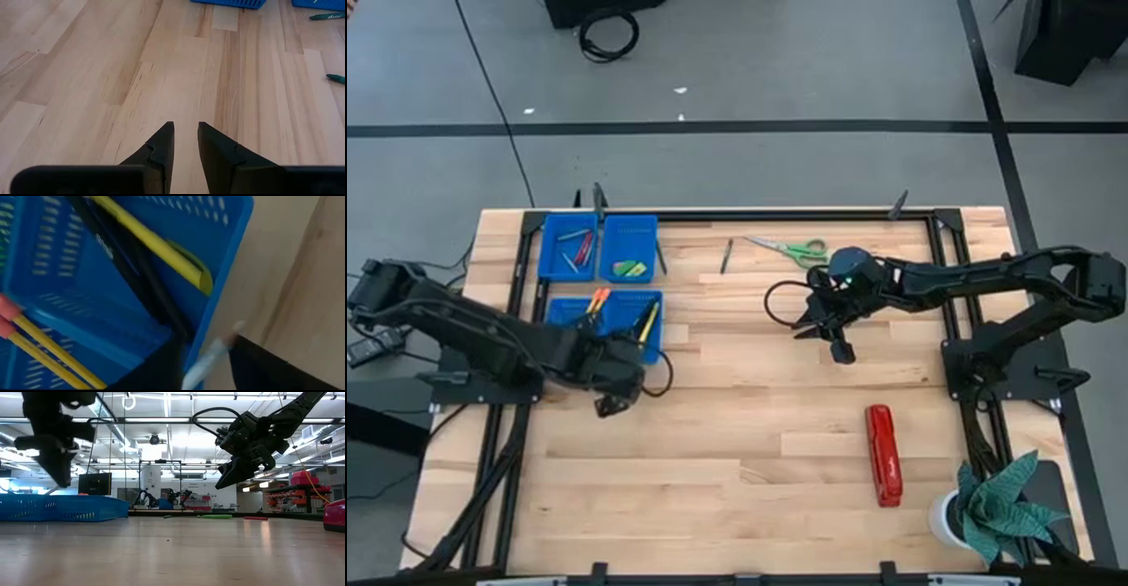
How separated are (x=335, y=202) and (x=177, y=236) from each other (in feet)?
0.364

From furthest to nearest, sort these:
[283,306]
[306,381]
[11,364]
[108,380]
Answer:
[108,380] > [11,364] > [283,306] > [306,381]

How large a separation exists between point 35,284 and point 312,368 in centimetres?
22.1

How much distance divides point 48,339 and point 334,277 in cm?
20.4

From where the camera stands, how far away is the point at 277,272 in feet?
0.539

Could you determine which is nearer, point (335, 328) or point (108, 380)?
point (335, 328)

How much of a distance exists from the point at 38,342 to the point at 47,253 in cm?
7.0

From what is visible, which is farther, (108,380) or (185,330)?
(108,380)

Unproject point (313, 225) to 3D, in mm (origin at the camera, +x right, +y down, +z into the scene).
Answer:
(96, -46, 154)

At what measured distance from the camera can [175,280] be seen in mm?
186

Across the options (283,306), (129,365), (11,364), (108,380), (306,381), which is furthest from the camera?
(108,380)

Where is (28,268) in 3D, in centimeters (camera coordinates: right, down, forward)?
(-10.9, -1.8, 18.5)

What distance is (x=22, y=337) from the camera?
0.171 metres

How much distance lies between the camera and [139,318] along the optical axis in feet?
0.632

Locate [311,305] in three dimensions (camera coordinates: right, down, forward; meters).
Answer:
(0.098, 0.009, 0.157)

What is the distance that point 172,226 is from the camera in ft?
0.613

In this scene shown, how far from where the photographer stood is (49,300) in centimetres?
18.8

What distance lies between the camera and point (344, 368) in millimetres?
152

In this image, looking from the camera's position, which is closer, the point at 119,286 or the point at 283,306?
the point at 283,306

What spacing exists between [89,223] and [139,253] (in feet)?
0.131

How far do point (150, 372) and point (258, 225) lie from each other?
0.140 meters

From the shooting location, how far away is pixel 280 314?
0.165m

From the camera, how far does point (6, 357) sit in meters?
0.259
